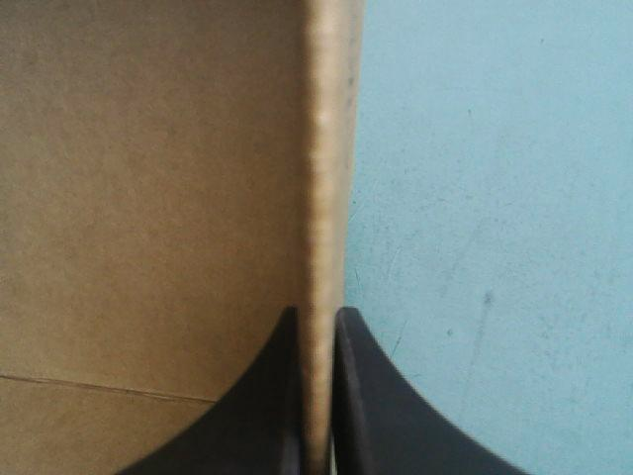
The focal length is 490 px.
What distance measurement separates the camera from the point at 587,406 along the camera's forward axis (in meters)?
0.337

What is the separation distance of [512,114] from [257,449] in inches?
14.87

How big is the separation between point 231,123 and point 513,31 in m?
0.325

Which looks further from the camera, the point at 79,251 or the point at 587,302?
the point at 587,302

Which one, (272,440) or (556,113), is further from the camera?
(556,113)

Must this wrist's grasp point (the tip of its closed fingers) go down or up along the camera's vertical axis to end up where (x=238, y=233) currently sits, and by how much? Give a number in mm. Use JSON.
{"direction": "up", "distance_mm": 25}

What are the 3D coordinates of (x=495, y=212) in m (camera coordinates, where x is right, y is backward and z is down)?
(0.135, -0.369, -0.002)

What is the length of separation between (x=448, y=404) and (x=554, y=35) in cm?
30.2

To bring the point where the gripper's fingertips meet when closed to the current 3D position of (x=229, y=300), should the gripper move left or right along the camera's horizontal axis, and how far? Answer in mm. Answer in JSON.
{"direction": "left", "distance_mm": 34}

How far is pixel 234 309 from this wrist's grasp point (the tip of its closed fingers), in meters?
0.076

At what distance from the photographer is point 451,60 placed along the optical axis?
0.398 metres

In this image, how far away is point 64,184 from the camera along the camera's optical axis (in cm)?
18.1

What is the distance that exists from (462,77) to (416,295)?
179mm

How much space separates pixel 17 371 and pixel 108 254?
0.075 metres

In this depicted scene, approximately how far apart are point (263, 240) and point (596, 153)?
313 millimetres

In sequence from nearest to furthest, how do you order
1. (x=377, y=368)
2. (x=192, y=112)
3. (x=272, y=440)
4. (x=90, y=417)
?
(x=272, y=440)
(x=377, y=368)
(x=192, y=112)
(x=90, y=417)

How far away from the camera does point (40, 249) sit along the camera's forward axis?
190 millimetres

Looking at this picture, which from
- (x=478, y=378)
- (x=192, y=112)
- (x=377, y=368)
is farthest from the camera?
(x=478, y=378)

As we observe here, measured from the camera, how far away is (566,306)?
1.157 feet

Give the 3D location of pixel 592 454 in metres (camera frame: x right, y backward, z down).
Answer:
(0.187, -0.331, 0.162)

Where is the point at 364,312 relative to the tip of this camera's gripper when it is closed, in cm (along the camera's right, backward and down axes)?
(3.4, -23.1, 3.9)

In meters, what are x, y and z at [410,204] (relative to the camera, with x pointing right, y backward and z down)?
(0.073, -0.371, -0.008)

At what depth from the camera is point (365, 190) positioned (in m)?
0.374

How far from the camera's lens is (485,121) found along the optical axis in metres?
0.386

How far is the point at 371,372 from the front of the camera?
3.47 inches

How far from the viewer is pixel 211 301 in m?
0.191

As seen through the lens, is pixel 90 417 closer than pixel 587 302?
Yes
